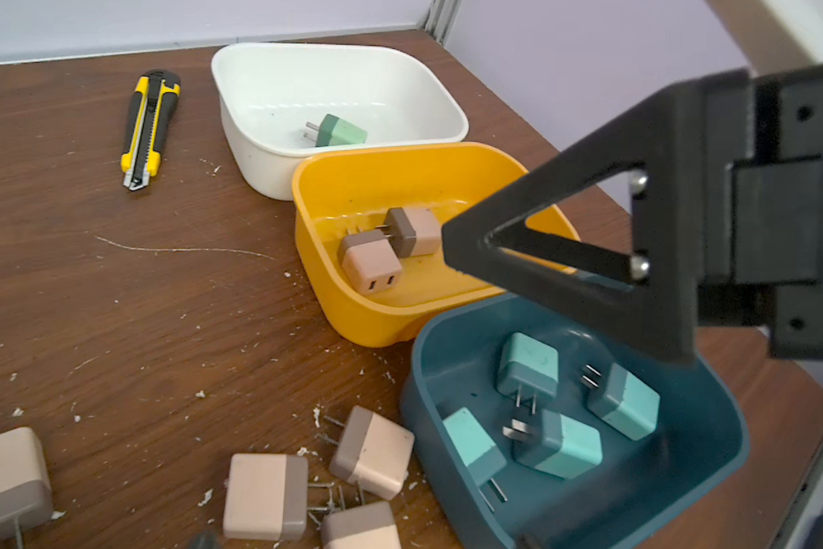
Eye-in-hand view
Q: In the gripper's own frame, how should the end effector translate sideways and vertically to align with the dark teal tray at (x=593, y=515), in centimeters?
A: Right by 16.3 centimeters, down by 19.4 centimeters.
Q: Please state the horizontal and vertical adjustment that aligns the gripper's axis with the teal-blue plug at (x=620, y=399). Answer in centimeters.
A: Right by 20.4 centimeters, down by 15.3 centimeters.
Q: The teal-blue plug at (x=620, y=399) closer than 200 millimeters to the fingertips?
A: No.
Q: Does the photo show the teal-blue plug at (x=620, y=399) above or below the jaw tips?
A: Above.
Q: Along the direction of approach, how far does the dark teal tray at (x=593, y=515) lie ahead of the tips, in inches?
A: 6.1 inches.
